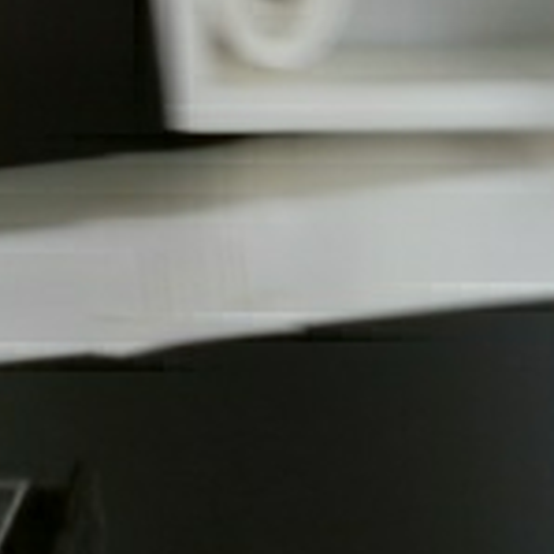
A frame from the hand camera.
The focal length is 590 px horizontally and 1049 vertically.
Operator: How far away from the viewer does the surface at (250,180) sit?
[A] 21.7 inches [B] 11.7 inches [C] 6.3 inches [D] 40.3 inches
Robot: [C] 6.3 inches
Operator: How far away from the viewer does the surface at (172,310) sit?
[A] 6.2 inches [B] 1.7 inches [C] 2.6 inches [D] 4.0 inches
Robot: [A] 6.2 inches
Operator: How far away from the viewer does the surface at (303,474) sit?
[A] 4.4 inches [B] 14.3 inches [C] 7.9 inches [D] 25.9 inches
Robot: [C] 7.9 inches
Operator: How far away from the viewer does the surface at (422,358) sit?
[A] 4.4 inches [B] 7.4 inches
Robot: [B] 7.4 inches
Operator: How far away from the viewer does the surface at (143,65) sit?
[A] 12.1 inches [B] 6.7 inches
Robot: [B] 6.7 inches
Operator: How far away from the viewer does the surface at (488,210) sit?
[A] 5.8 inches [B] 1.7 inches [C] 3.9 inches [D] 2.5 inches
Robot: [A] 5.8 inches
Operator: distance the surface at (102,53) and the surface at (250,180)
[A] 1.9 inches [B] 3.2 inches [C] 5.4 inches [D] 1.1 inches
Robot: [A] 1.9 inches
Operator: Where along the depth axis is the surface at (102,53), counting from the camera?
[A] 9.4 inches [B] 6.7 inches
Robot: [B] 6.7 inches
